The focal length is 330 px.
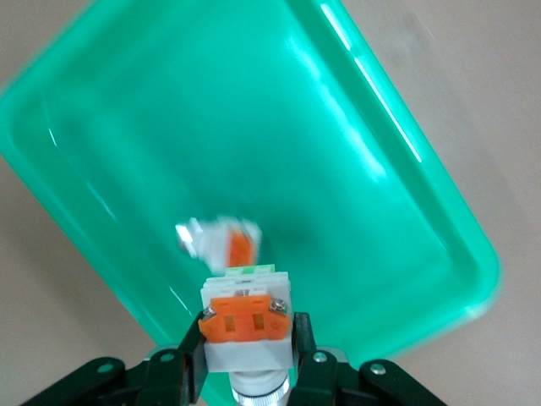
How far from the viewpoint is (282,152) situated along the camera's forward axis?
0.255 meters

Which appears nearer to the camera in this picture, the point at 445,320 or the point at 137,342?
the point at 445,320

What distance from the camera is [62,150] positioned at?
0.279 metres

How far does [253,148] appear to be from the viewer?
0.257 m

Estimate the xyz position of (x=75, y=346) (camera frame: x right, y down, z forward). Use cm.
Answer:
(-20.3, 14.4, 33.4)

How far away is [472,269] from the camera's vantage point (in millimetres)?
238

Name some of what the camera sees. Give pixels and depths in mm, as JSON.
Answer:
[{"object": "green button", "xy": [248, 318], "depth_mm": 132}]

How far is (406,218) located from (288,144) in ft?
0.358

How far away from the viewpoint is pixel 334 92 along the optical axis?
0.785 ft

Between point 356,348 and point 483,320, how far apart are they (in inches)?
4.42

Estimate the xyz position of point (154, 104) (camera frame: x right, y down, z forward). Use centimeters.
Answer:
(-9.4, -8.0, 25.7)

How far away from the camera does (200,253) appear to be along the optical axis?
0.830 feet

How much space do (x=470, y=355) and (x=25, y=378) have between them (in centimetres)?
45.0

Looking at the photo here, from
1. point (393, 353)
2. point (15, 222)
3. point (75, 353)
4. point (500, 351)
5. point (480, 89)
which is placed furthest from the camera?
point (75, 353)

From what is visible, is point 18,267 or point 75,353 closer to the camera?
point 18,267

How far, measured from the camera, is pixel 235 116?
25.2 cm

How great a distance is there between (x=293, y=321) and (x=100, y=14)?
9.51 inches

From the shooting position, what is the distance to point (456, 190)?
223 millimetres
